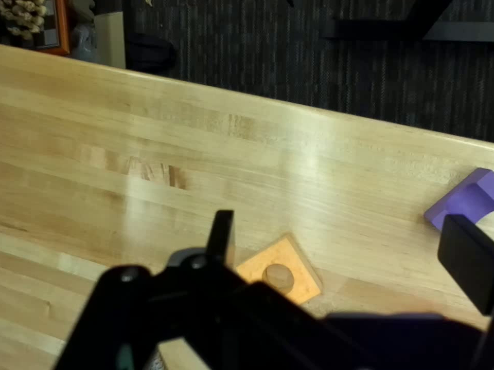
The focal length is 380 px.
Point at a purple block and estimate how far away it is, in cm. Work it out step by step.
Pixel: (483, 194)
Opposite edges: (455, 187), (481, 218)
Apparent size = √((481 - 455)² + (218 - 187)²) = 40 px
Real size ≈ 4.0 cm
Distance = focal length × real size / apparent size = 380 × 4.0 / 40 = 38.0 cm
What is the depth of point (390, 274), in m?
0.435
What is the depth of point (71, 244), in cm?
53.2
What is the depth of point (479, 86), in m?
1.211
